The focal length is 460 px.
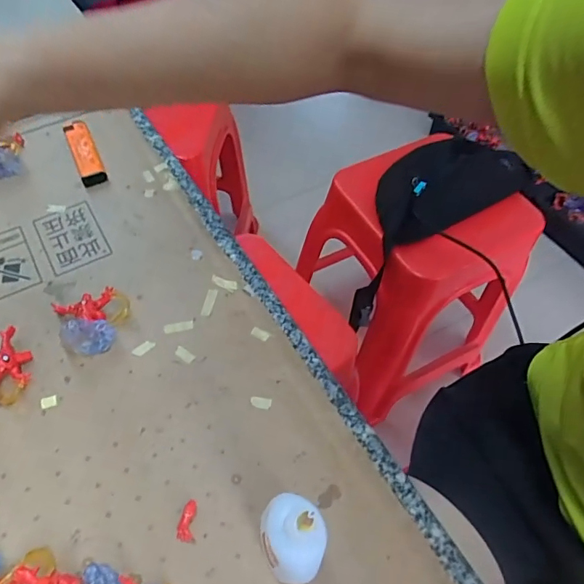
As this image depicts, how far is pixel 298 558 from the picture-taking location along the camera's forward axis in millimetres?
214

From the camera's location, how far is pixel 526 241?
86.6cm

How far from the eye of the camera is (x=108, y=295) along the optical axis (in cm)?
34.7

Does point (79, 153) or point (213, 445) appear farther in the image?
point (79, 153)

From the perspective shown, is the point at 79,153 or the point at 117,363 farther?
the point at 79,153

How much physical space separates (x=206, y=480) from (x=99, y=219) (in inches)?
9.95

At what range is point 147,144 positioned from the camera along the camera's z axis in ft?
1.55

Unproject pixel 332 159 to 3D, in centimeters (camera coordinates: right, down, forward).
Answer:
(10.5, -35.4, 130.0)

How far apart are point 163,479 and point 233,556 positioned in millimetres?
65

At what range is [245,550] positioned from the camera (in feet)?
0.87

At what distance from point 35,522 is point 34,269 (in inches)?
8.04

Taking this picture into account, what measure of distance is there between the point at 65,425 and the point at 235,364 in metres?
0.12

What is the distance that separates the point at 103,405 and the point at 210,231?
0.600 feet

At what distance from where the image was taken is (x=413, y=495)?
298mm

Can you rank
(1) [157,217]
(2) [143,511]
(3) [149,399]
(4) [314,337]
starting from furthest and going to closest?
1. (4) [314,337]
2. (1) [157,217]
3. (3) [149,399]
4. (2) [143,511]

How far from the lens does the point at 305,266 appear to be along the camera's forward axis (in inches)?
49.11

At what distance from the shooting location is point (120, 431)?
30.0cm

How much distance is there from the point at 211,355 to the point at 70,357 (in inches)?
4.11

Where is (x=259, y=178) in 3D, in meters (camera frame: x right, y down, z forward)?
(-0.096, -0.320, 1.353)

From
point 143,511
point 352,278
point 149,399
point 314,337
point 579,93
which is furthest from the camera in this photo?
point 352,278

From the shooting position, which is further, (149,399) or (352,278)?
(352,278)

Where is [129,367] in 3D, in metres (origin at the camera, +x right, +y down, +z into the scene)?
(-0.119, 0.056, 0.327)

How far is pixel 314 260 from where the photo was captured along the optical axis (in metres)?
1.23
